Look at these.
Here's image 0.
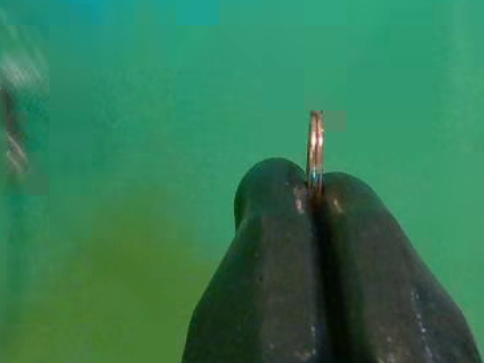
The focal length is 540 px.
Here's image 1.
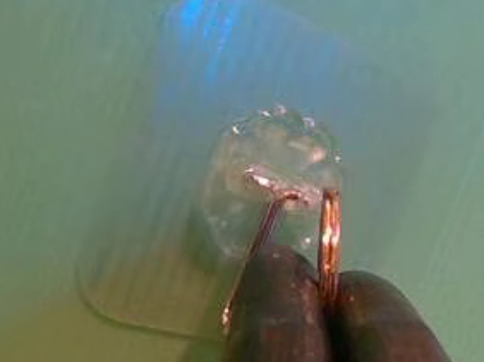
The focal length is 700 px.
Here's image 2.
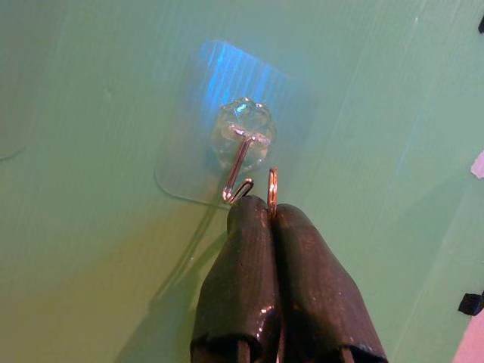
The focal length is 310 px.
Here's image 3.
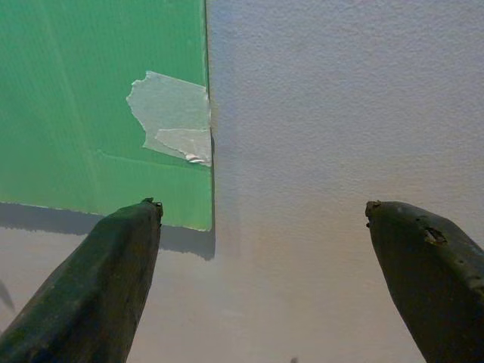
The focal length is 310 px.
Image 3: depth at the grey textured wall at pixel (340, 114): 174 millimetres
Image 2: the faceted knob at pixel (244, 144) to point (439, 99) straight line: 113 millimetres
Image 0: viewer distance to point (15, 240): 149 millimetres
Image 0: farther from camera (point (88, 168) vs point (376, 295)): point (88, 168)
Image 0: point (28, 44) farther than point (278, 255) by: 66 millimetres
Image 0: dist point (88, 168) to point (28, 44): 36 millimetres
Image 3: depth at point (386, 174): 191 millimetres
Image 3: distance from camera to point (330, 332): 282 millimetres
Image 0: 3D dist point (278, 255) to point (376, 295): 13 millimetres
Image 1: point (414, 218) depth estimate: 127 millimetres
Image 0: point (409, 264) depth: 69 millimetres
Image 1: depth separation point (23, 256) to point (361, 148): 21 millimetres
